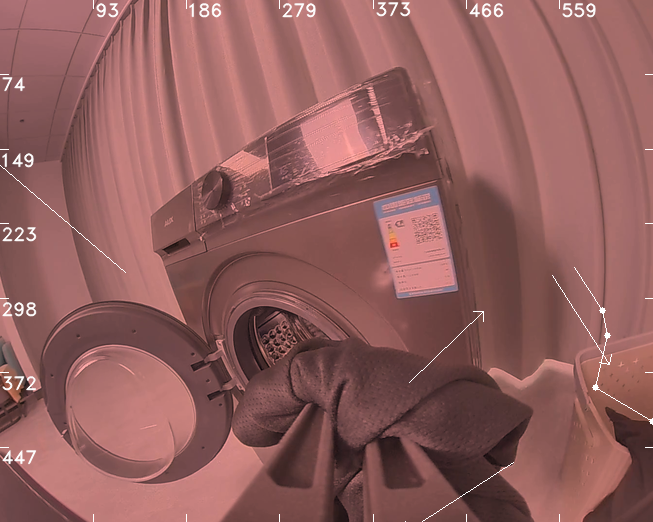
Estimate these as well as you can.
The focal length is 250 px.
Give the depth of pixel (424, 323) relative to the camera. 0.271 m
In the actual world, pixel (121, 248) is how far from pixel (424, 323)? 2.467 m
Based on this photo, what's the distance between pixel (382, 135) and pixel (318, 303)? 0.229 m
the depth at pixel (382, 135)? 0.228 m
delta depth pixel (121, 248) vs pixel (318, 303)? 1.505 m
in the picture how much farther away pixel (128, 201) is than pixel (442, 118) 0.934 m
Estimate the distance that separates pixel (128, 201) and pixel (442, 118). 2.054 m
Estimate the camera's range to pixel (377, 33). 0.617 m
